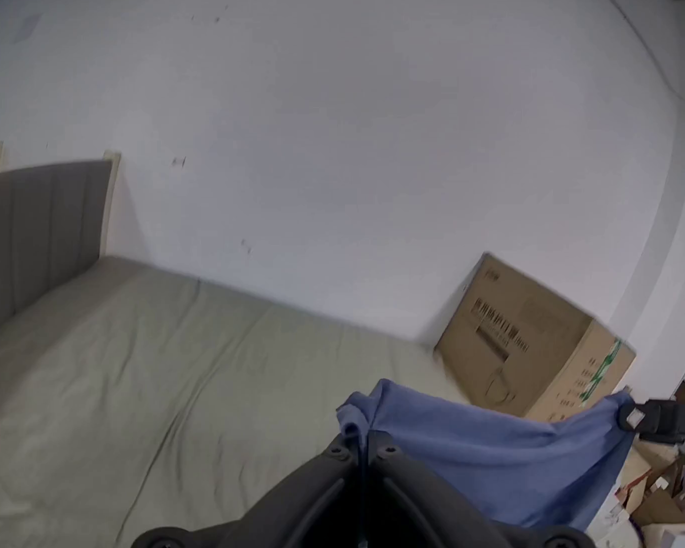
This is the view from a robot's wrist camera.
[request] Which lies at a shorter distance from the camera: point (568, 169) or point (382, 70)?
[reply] point (382, 70)
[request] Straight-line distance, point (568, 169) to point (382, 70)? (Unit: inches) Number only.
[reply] 38.4
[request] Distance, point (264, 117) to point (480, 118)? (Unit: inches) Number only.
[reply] 31.5
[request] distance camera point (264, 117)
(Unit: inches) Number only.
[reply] 34.1
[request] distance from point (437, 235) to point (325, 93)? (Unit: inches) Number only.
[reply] 26.7
